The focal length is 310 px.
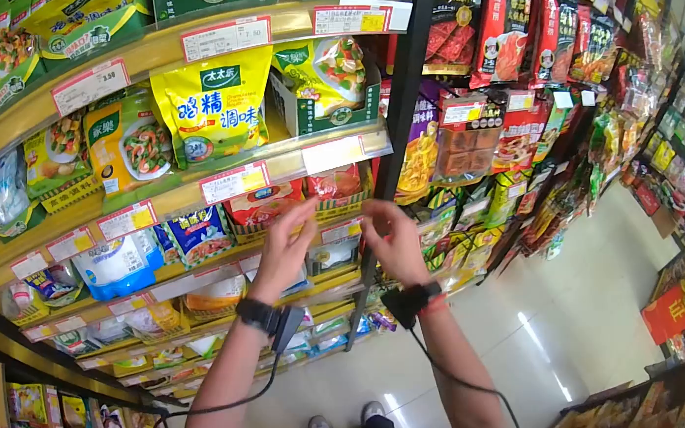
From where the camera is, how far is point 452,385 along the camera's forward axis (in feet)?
1.113

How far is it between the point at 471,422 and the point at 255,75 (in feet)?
1.620

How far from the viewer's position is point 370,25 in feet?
0.983

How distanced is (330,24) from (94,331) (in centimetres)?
79.5

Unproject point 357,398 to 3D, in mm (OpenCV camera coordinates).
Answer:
(73, 841, 1205)

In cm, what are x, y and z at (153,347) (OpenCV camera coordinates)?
(-46.1, 32.3, 58.6)

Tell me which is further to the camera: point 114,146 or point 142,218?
point 142,218

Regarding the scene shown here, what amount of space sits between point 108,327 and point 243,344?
0.479m

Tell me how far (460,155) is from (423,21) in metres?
0.406

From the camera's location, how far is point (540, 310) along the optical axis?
1.411m

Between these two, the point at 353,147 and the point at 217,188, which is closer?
the point at 217,188

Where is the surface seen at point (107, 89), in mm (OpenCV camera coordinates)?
(-229, -127, 214)

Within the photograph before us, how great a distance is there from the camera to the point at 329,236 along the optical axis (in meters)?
0.585

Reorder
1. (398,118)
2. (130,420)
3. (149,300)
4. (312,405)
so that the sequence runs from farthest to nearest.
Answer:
(312,405), (130,420), (149,300), (398,118)

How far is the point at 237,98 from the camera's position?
0.997 feet

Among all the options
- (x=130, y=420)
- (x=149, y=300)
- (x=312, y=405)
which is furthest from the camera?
(x=312, y=405)

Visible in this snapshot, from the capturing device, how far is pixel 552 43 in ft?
1.323

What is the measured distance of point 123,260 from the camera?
41.1cm

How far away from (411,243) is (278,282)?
197 mm

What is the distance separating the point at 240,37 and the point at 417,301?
39.1 cm

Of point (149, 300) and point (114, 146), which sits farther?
point (149, 300)

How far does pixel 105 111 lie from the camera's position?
300 millimetres

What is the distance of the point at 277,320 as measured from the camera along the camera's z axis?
0.374m
